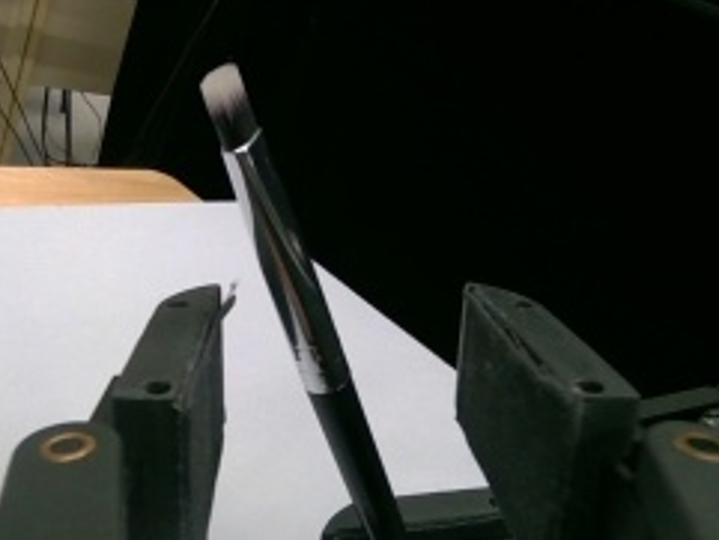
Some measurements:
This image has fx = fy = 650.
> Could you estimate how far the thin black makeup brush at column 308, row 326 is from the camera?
9.2cm from the camera.
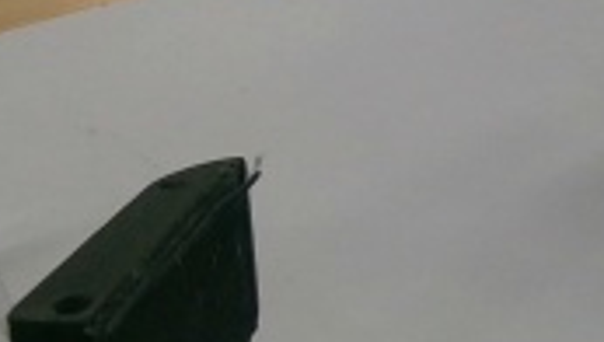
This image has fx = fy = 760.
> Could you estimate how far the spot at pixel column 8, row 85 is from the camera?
37.5cm from the camera.
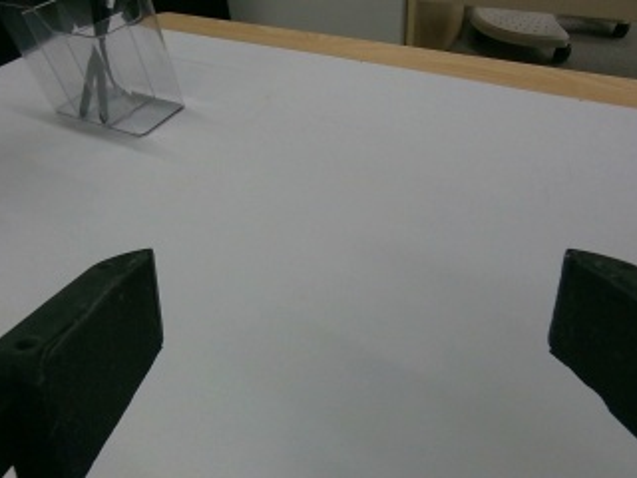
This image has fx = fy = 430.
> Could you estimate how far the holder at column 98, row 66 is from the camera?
33.1cm from the camera.
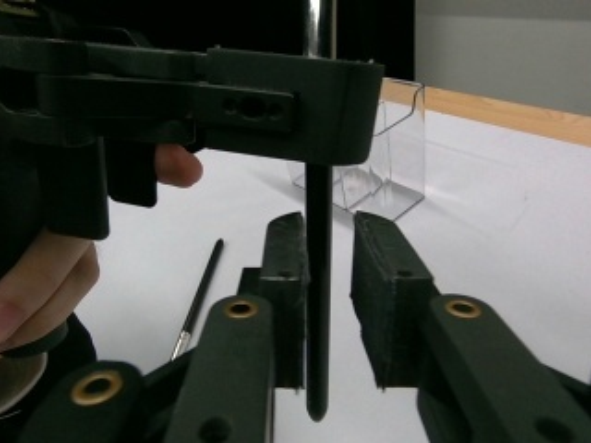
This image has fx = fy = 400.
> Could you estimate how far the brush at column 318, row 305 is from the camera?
9.6cm from the camera.
